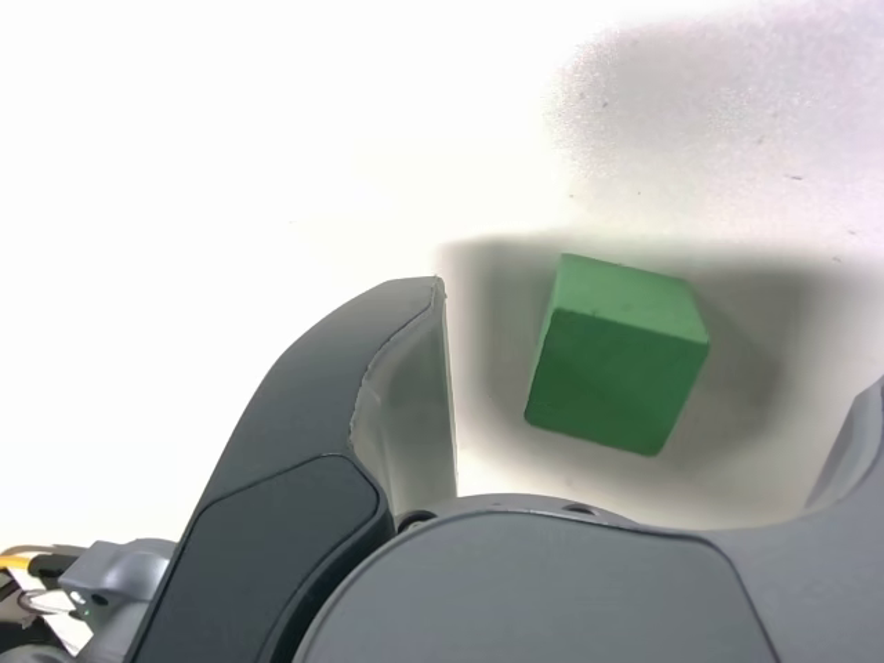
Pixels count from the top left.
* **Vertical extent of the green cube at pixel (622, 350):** 4.1 cm
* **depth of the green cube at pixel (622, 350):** 13.9 cm
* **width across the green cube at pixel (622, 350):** 4.0 cm
